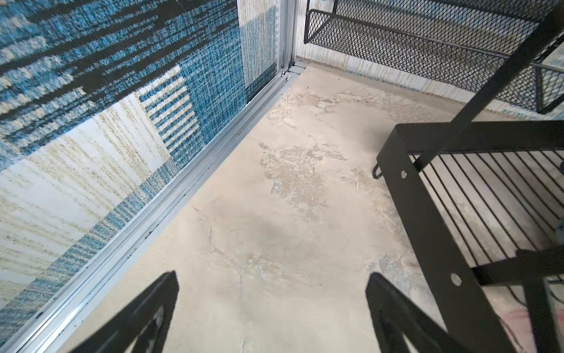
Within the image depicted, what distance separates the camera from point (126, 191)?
0.274 metres

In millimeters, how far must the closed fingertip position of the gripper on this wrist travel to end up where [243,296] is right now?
124

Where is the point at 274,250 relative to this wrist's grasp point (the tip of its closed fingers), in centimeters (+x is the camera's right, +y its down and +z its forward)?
(0.1, 3.2, 12.6)

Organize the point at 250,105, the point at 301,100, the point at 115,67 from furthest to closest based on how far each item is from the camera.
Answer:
the point at 250,105
the point at 301,100
the point at 115,67

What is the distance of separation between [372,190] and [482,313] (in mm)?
147

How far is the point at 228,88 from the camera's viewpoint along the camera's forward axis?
370mm

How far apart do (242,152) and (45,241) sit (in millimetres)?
242

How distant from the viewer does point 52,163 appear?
0.639 ft

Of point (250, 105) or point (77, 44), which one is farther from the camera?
point (250, 105)

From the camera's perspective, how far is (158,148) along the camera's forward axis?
29.0 centimetres

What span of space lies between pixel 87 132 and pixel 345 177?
0.308 meters

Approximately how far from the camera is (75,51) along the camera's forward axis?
6.94 inches

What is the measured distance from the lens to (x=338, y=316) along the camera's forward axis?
18.6 centimetres

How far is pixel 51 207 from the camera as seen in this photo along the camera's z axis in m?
0.208

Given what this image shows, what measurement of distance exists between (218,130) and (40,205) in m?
0.256

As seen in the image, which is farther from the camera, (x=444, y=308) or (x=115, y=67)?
(x=115, y=67)

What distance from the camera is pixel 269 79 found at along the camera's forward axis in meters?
0.494

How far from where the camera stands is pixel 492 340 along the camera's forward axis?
0.124 meters

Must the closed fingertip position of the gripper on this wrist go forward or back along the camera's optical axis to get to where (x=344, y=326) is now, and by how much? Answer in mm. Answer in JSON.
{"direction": "forward", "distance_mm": 87}

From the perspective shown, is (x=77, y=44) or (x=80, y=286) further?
(x=80, y=286)

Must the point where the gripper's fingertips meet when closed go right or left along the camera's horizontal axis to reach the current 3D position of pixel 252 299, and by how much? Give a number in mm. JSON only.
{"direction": "left", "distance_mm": 20}

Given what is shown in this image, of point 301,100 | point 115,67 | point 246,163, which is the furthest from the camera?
point 301,100

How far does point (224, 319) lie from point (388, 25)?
1.575 feet

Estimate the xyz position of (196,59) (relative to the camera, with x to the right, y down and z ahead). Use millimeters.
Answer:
(-110, -151, 284)

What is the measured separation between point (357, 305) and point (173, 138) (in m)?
0.312

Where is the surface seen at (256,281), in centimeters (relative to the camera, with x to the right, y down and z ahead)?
(-1.6, 10.6, 20.4)

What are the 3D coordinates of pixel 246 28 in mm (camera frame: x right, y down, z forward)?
(-47, -238, 351)
